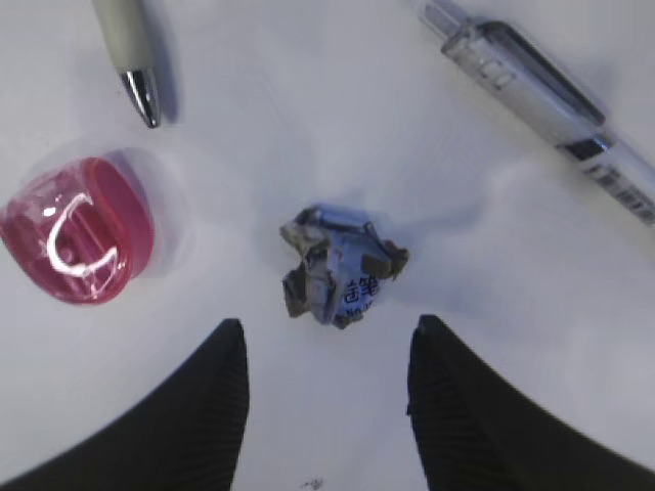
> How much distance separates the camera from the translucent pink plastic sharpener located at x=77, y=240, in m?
0.151 m.
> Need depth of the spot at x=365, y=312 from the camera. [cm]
16.8 cm.
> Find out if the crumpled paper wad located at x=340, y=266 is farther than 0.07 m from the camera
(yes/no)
Yes.
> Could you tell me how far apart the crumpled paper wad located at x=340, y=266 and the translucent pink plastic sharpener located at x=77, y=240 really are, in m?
0.079 m.
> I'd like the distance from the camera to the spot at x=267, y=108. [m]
0.150 m.
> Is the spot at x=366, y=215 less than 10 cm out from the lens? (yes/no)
No.
